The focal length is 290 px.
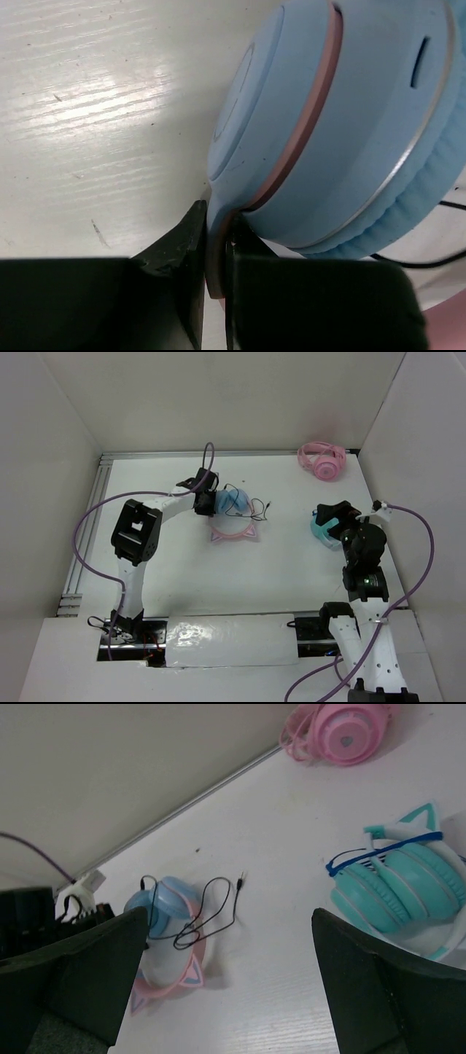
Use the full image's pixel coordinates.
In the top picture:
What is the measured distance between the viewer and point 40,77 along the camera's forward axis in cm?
12.2

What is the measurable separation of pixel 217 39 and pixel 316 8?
4.9cm

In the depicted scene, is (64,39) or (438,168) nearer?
(438,168)

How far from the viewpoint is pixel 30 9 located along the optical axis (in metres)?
0.11

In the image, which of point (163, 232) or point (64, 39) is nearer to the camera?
point (64, 39)

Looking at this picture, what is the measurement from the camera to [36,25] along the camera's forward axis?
0.380 feet

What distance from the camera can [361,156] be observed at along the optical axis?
8.0cm

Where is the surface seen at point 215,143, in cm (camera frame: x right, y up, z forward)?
(-0.8, 1.4, 12.6)

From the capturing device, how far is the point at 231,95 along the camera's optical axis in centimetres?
12.4

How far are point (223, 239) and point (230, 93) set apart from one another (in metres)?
0.06

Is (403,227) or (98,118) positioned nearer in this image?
(403,227)

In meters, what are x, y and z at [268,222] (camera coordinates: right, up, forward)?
(0.013, -0.016, 0.103)

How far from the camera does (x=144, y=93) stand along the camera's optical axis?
0.427 ft

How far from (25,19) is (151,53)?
49 millimetres

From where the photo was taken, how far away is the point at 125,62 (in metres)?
0.12

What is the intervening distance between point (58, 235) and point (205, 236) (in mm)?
96

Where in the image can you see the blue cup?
[216,257]

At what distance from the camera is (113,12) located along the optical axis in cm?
11.8
